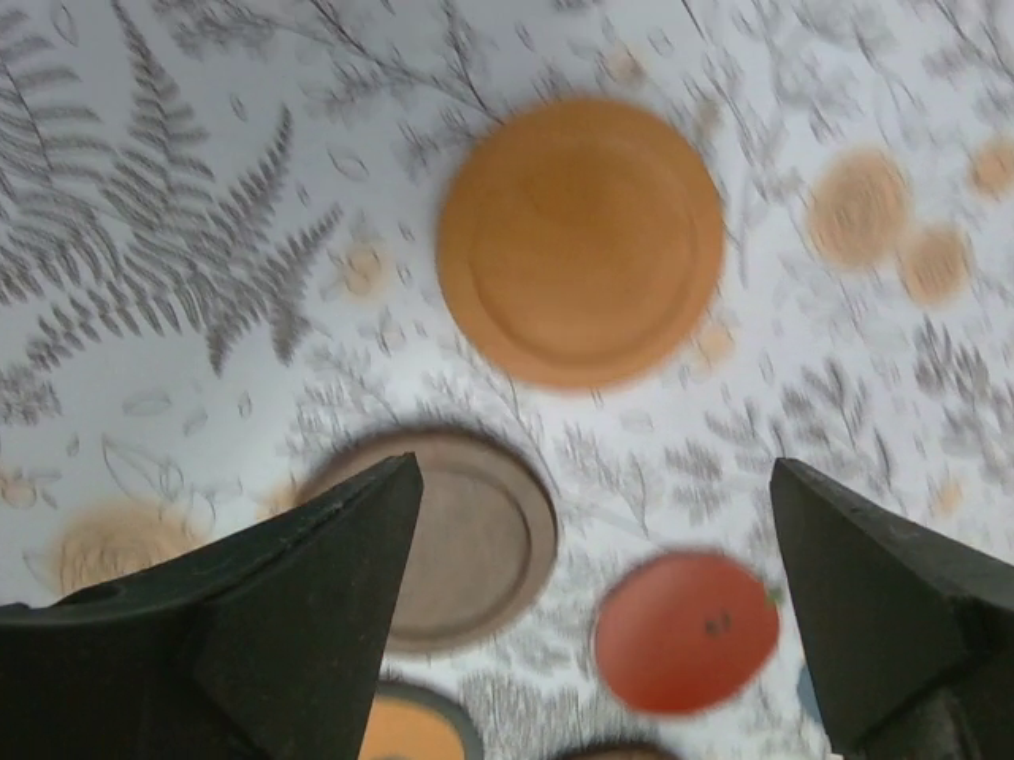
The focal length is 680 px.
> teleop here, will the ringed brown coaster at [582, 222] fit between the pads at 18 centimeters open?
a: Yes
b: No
a
